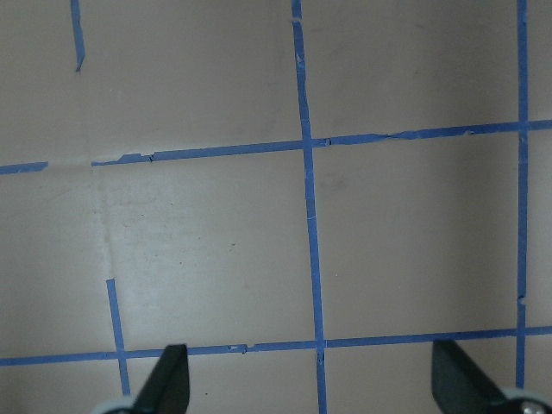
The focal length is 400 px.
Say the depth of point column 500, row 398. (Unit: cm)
11.0 centimeters from the camera.
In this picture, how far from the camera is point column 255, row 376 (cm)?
Approximately 50.1 centimeters.
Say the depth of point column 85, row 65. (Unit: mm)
455 millimeters, roughly.
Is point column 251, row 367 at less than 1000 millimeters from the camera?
Yes.
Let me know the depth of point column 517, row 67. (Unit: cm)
I'd estimate 43.8 centimeters.
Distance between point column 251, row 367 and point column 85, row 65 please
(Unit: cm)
Approximately 40.8 centimeters.
